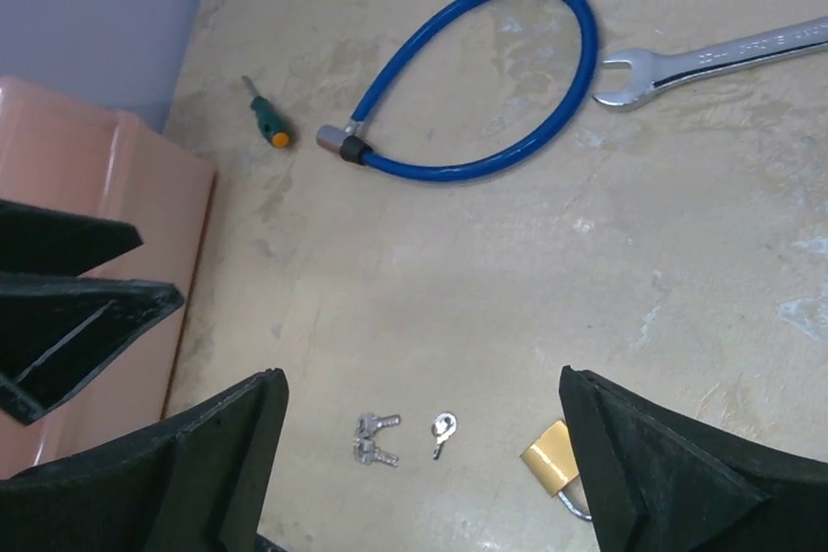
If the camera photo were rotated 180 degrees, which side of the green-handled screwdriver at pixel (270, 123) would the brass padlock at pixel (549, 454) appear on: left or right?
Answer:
left
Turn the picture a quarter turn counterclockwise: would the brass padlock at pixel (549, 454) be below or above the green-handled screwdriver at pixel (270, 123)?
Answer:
above
